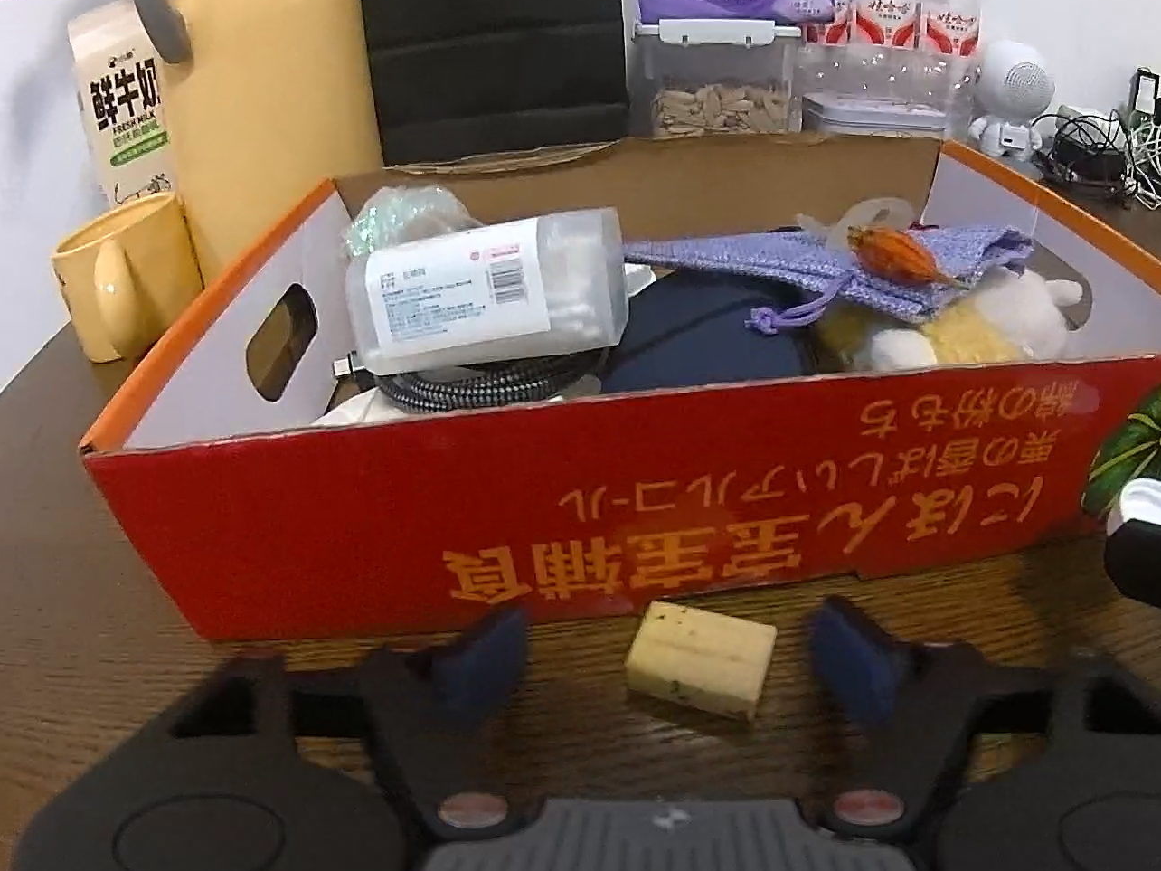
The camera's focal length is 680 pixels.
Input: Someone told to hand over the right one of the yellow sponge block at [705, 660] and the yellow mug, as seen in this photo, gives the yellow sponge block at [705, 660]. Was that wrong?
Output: no
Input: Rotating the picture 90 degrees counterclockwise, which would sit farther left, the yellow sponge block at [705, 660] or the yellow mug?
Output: the yellow mug
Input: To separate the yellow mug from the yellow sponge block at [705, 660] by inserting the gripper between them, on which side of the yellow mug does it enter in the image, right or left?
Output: right
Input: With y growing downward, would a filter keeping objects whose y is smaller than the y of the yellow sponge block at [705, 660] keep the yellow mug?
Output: yes
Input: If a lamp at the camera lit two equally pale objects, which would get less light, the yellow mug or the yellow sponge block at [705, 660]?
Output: the yellow mug
